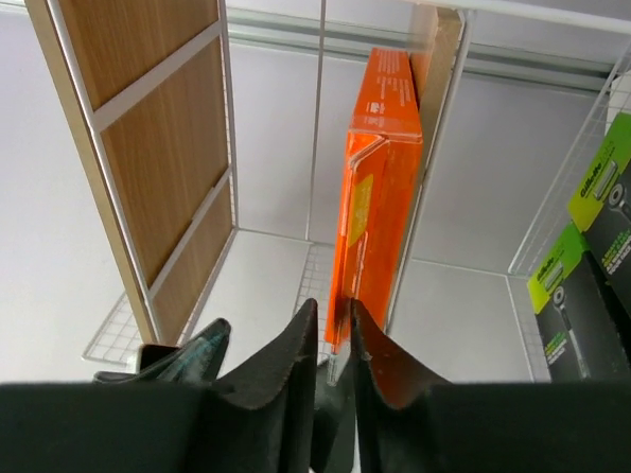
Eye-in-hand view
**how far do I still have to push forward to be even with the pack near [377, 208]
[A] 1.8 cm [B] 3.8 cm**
[A] 1.8 cm

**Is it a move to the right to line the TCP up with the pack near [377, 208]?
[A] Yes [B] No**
[A] Yes

